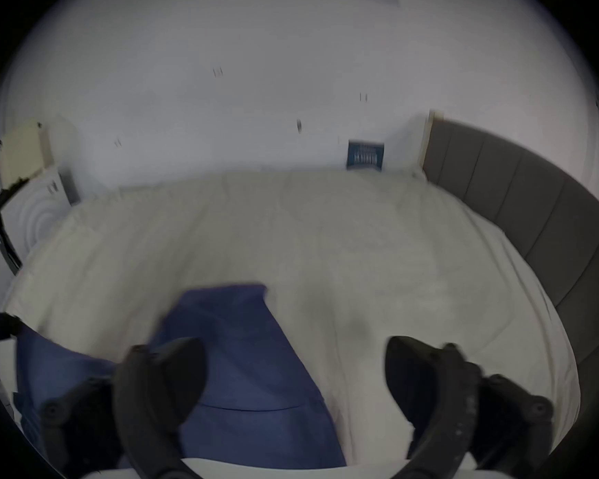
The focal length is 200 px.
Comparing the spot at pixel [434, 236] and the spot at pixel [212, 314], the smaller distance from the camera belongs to the spot at pixel [212, 314].
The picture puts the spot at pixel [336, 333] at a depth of 221 mm.
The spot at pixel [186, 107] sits 642 mm from the camera.
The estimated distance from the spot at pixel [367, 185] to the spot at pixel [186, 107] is 829 mm.
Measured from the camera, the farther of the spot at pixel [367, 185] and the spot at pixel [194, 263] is the spot at pixel [367, 185].
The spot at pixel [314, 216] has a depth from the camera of 439 mm.
